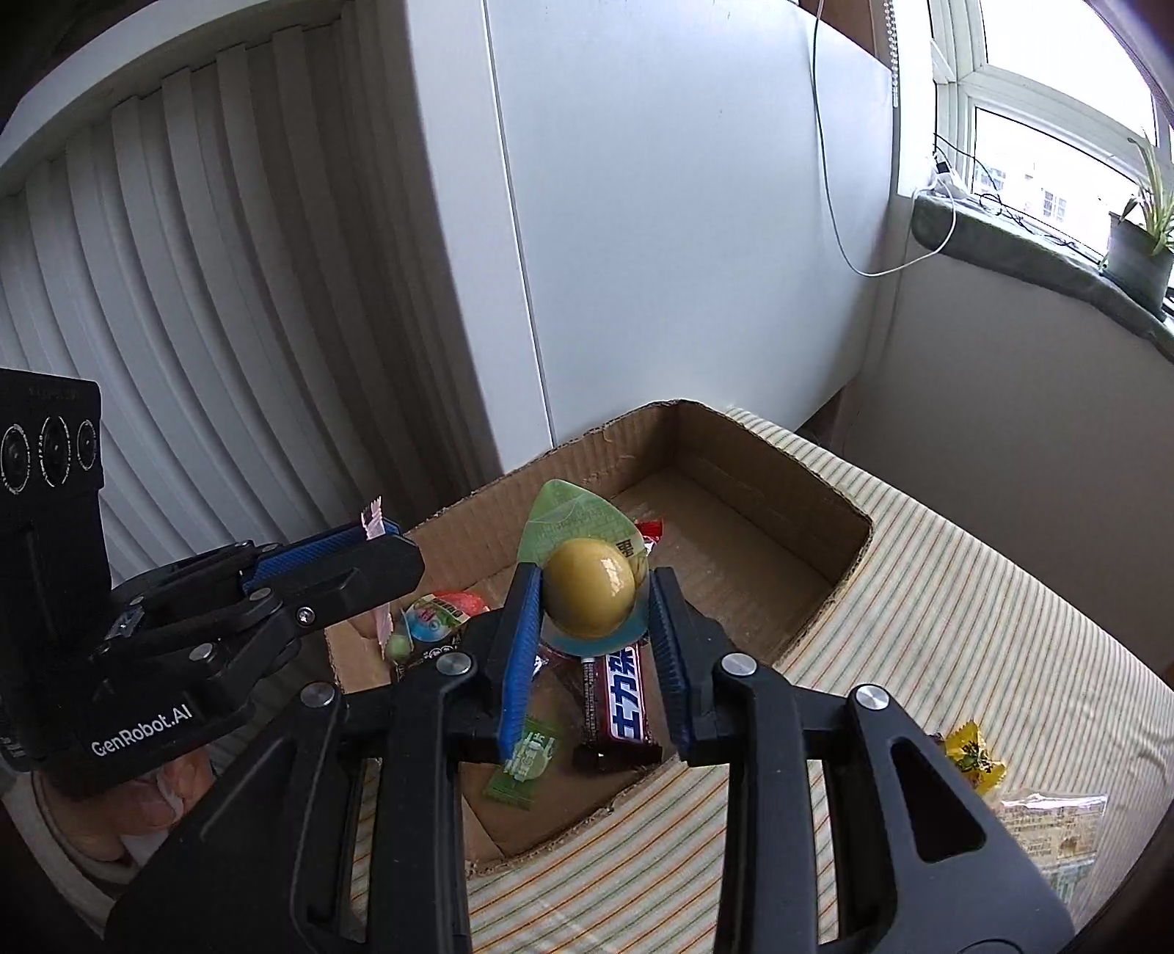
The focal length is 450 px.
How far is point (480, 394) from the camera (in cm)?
22.0
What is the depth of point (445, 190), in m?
0.155
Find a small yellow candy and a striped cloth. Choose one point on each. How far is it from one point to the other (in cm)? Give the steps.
Small yellow candy: pixel (588, 584), depth ~ 10.5 cm
Striped cloth: pixel (939, 621), depth ~ 21.1 cm
Gap across the image ~ 23.4 cm
Depth gap = 21.1 - 10.5 = 10.6 cm
Total distance = sqrt(gap across the image**2 + depth gap**2) = sqrt(23.4**2 + 10.6**2) = 25.7 cm
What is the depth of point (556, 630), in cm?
11.3
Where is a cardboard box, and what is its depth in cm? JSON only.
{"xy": [760, 541], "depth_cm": 27.5}
